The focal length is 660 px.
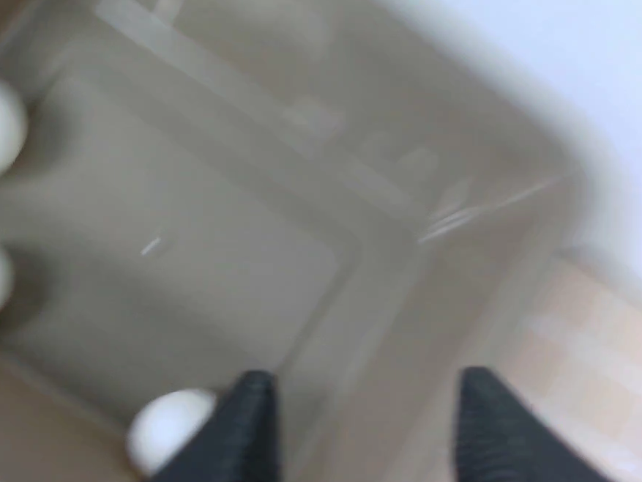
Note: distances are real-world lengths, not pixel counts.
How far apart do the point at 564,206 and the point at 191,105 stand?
0.192 m

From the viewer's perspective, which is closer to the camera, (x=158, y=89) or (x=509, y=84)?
(x=509, y=84)

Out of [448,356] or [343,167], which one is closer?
[448,356]

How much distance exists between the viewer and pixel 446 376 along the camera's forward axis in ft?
0.868

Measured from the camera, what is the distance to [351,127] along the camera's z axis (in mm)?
331

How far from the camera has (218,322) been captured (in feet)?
1.094

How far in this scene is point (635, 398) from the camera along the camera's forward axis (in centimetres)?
36.3

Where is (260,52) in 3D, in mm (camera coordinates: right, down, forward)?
(-29, -90, 320)

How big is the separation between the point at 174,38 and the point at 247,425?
28.9 centimetres

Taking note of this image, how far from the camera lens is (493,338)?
261 mm

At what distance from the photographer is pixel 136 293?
330 millimetres

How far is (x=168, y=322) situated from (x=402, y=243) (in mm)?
127

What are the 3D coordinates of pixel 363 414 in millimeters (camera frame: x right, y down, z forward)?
(20, 82, 312)

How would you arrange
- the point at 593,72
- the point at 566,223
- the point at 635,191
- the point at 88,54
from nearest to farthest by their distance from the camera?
the point at 593,72
the point at 566,223
the point at 635,191
the point at 88,54

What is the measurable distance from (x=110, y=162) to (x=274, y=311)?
11.0 centimetres

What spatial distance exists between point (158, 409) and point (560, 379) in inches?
8.32

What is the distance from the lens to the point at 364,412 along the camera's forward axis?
1.032 ft

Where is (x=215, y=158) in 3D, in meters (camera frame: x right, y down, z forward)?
(-0.054, -0.043, 0.346)

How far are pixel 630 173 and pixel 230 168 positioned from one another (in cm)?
19.1

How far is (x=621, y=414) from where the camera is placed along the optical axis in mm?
360

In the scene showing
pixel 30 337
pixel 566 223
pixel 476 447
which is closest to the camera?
pixel 476 447

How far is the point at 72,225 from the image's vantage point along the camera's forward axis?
330 millimetres

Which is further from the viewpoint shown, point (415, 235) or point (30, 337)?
point (415, 235)
